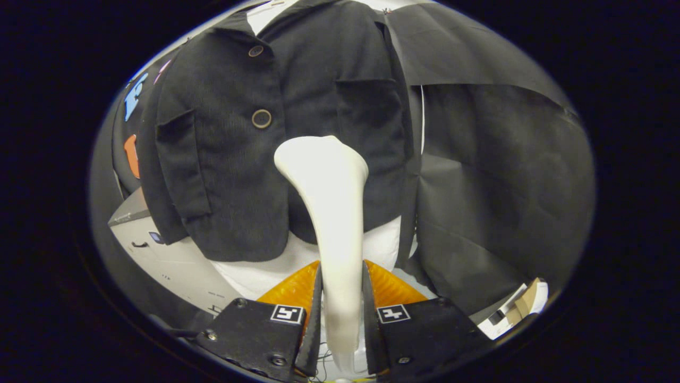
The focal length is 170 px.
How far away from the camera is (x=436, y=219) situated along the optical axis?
75.8 cm

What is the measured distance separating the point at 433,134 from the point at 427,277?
99.3cm

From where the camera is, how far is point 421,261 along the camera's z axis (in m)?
0.941

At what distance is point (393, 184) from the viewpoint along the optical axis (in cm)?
23.3

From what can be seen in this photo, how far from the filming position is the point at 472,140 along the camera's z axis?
1.580ft

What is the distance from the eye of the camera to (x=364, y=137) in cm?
19.5

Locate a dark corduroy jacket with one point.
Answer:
(255, 133)

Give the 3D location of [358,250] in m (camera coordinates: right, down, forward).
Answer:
(0.011, 0.051, 0.125)

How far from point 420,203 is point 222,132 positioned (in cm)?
88.1

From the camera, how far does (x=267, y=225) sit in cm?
17.8

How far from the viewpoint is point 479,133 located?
0.440m

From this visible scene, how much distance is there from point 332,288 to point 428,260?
39.32 inches

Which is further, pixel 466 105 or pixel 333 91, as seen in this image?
pixel 466 105

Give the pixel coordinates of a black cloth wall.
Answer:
(494, 175)

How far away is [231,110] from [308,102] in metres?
0.088

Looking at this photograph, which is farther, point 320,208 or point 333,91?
point 333,91

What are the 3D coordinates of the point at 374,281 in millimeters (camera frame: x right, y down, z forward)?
(20, 69, 101)

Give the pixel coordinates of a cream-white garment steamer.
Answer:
[330,191]

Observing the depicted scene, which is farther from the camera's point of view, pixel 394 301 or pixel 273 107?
pixel 273 107

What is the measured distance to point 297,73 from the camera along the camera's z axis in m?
0.146
